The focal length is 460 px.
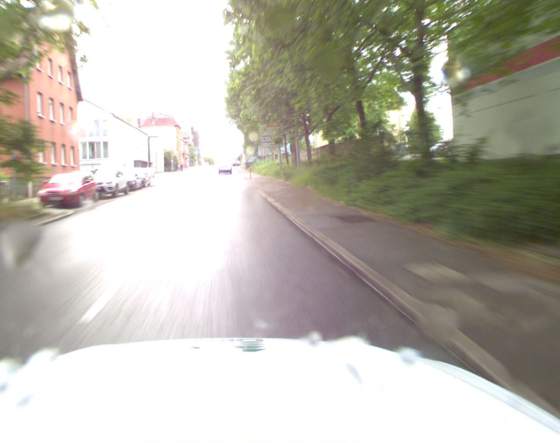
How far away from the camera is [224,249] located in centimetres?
856

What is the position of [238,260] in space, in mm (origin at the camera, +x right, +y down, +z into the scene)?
(-703, 585, 7474)

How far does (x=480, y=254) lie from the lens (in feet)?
23.6

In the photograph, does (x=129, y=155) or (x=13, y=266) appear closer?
(x=13, y=266)

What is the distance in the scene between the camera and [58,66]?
3069 cm

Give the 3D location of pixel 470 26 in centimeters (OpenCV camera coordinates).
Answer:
(230, -238, 578)

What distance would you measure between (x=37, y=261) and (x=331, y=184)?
1297 centimetres

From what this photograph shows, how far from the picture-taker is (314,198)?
17931 millimetres

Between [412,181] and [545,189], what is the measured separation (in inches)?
180

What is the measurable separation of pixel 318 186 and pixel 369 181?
5.93 m

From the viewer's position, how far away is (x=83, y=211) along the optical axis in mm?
14966

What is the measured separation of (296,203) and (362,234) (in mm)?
7385

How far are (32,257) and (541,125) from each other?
2042 centimetres

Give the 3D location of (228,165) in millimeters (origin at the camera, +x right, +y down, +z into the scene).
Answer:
(-8049, -8388, 69066)

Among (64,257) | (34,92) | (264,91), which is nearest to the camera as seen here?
(64,257)

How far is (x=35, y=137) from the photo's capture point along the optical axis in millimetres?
12652

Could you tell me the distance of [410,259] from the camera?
7088mm

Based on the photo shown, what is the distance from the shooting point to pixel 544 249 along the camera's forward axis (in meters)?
6.83

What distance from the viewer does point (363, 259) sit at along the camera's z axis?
710cm

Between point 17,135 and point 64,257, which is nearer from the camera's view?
point 64,257

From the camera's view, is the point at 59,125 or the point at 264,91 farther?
the point at 59,125

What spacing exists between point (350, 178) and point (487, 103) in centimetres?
1184

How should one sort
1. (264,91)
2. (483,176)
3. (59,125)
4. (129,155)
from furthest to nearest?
(129,155) → (59,125) → (264,91) → (483,176)
